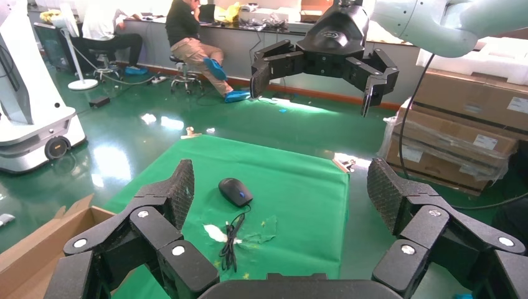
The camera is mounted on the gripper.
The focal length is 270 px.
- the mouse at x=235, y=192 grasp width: 62mm
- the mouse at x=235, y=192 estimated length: 103mm
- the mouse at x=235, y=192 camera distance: 775mm
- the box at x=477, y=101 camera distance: 1013mm
